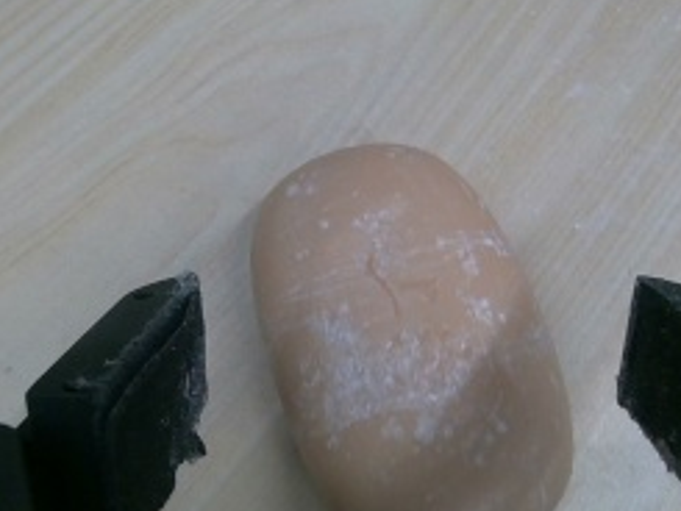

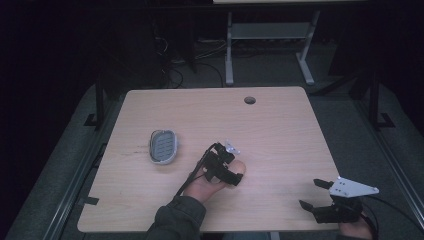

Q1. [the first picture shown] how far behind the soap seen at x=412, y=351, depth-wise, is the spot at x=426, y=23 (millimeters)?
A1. 62 millimetres

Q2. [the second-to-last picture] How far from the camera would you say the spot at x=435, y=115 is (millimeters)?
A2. 167 millimetres

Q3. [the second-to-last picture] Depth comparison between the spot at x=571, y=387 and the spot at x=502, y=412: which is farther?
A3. The spot at x=571, y=387

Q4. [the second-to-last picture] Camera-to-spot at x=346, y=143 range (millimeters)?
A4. 164 millimetres

